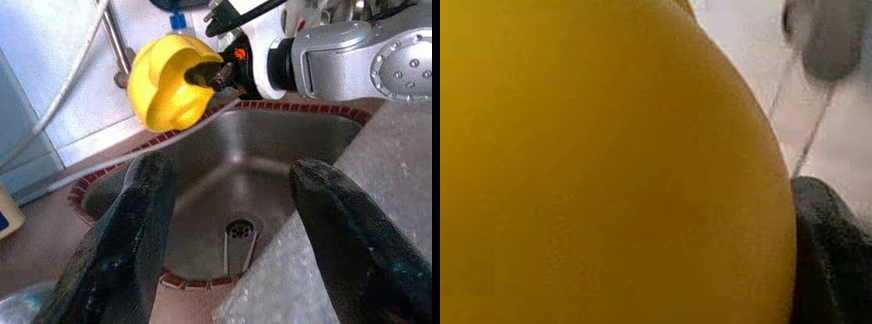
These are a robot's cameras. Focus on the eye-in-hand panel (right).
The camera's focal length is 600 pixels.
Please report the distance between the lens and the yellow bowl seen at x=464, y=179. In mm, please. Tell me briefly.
In camera coordinates, the yellow bowl seen at x=464, y=179 has a depth of 53 millimeters.
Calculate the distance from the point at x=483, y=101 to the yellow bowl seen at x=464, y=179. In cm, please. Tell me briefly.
From the point at x=483, y=101 to the yellow bowl seen at x=464, y=179 it is 0.7 centimeters.
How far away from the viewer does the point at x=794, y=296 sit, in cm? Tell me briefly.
The point at x=794, y=296 lies at roughly 6.9 centimeters from the camera.
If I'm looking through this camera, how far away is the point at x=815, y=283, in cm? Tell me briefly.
The estimated depth of the point at x=815, y=283 from the camera is 6.7 centimeters.
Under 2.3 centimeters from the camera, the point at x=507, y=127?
No
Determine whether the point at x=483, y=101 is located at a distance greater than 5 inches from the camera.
No
